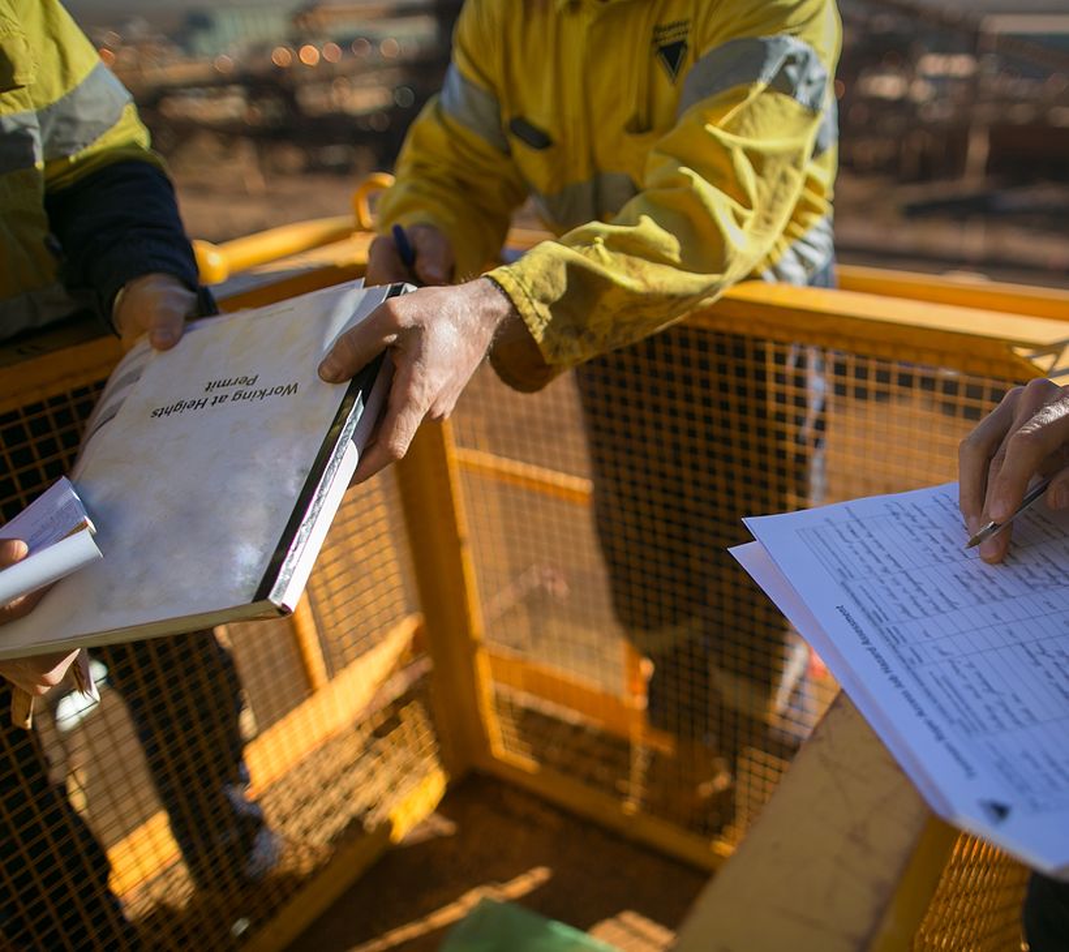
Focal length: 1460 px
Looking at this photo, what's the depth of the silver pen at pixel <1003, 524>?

29.4 inches

